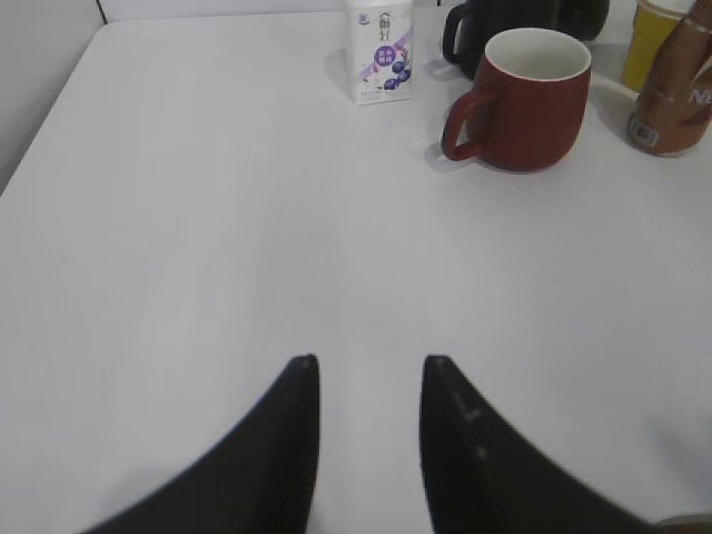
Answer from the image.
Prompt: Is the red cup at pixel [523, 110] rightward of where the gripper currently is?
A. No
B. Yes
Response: B

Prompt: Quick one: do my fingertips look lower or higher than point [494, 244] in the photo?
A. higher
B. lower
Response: B

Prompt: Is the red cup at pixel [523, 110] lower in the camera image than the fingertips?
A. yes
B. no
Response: B

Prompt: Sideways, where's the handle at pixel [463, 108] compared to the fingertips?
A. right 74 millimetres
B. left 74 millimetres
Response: A

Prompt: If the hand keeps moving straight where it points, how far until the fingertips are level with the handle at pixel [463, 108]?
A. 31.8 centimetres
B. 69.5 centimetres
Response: A

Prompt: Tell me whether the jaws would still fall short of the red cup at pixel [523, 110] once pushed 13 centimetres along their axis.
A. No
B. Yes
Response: B

